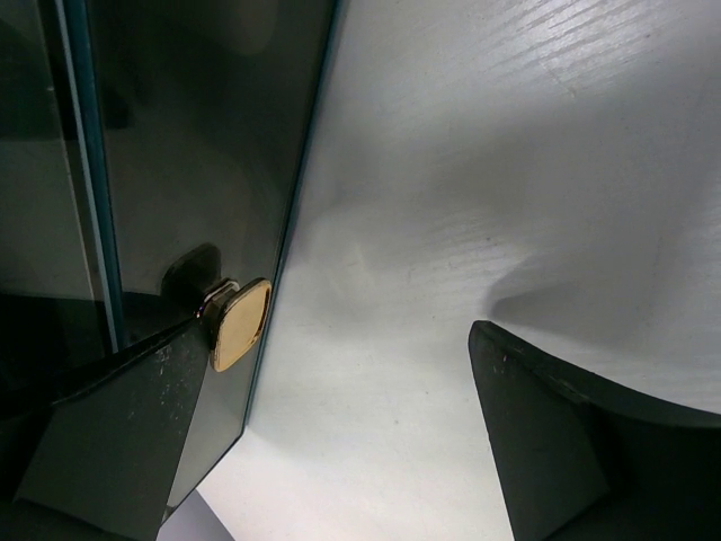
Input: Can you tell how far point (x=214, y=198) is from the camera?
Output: 124 mm
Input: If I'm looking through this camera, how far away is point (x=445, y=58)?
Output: 118 mm
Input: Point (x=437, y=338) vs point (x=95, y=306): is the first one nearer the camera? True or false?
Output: False
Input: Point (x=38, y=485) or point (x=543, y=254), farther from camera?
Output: Point (x=543, y=254)
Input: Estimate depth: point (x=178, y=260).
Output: 124 mm
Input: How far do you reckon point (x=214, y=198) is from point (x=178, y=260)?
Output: 20 mm
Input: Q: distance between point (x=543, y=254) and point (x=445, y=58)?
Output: 63 mm
